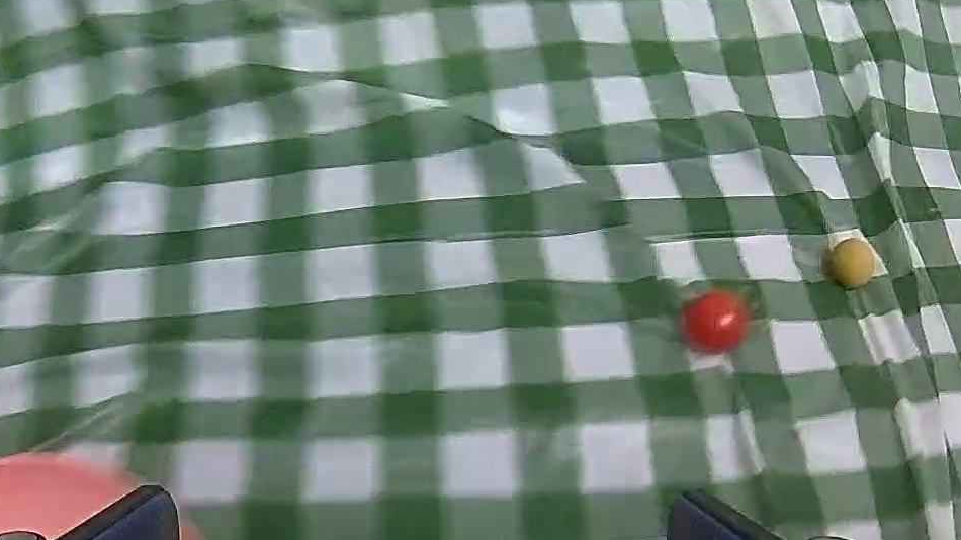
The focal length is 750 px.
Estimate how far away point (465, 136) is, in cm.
41.8
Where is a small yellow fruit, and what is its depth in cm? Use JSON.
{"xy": [854, 264], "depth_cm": 36.7}
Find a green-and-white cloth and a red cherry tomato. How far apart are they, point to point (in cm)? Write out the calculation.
Green-and-white cloth: pixel (258, 73), depth ≈ 43.8 cm
Red cherry tomato: pixel (713, 319), depth ≈ 34.2 cm
Offset across the image ≈ 28.3 cm
Depth offset = 43.8 − 34.2 = 9.6 cm
Straight-line distance = √(offset across the image² + depth offset²) = √(28.3² + 9.6²) = 29.9 cm
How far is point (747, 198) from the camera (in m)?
0.403
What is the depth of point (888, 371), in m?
0.336
